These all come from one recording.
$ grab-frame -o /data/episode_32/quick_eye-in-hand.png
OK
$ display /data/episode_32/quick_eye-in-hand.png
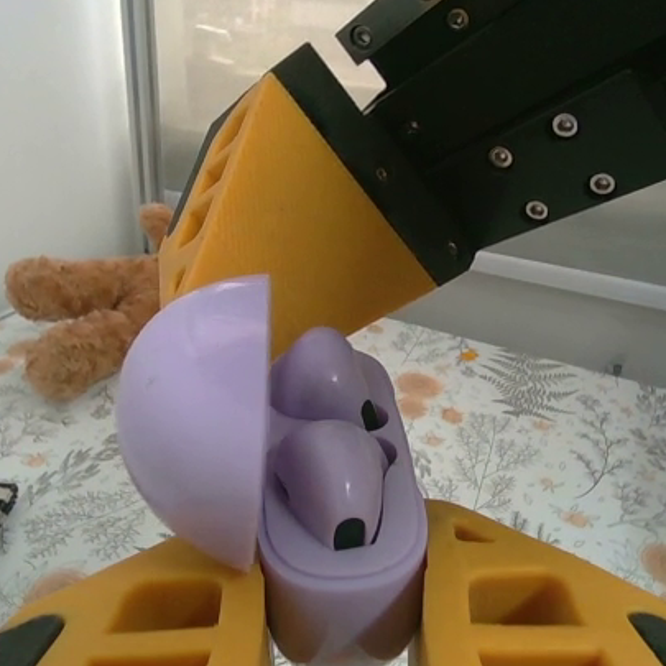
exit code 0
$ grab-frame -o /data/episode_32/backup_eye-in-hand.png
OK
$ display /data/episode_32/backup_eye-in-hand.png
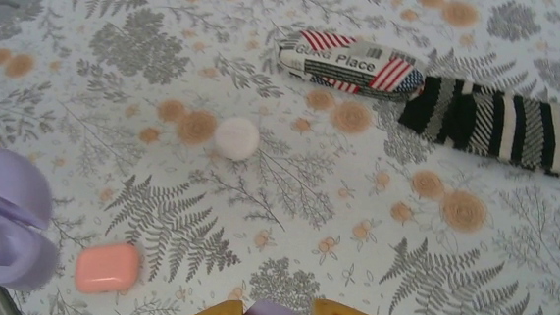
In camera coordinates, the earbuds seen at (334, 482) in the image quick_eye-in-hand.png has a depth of 7.2 cm.
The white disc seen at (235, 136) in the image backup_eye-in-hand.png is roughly 4.9 cm across.
